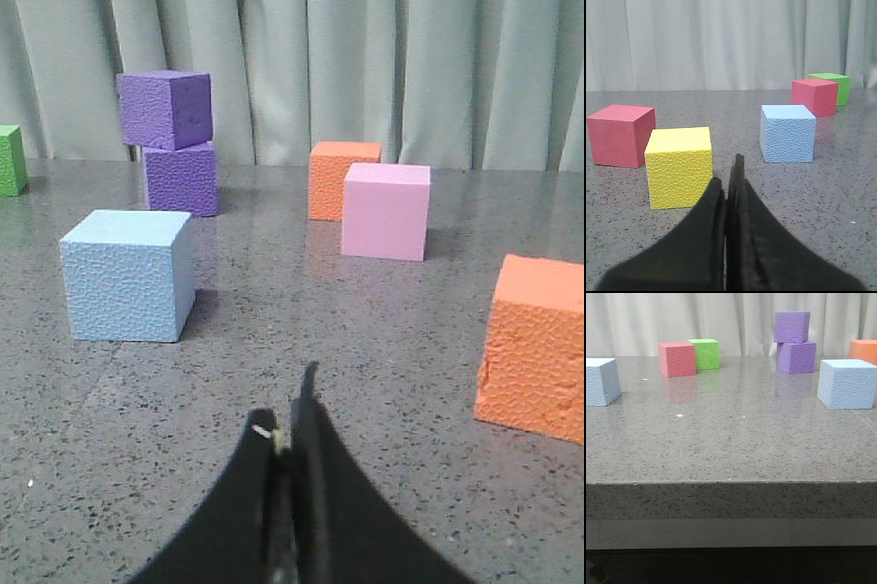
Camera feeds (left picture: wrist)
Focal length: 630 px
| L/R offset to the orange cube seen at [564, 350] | 111 millimeters right |
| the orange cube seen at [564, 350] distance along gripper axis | 124 millimeters |
